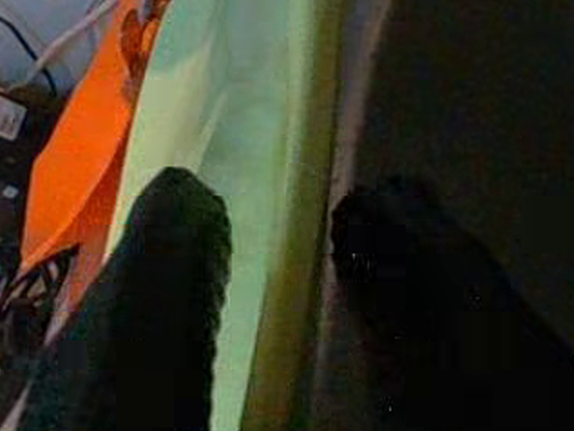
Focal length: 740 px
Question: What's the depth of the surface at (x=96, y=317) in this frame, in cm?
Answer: approximately 7.0cm

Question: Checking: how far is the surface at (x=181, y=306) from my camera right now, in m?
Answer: approximately 0.073m

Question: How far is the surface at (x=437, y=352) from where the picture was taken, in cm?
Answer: approximately 7.4cm

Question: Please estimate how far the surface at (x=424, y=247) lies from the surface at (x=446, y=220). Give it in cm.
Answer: approximately 0.7cm

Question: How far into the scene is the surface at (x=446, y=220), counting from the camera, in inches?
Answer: approximately 3.5in

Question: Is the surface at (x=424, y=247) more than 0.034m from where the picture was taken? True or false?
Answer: true

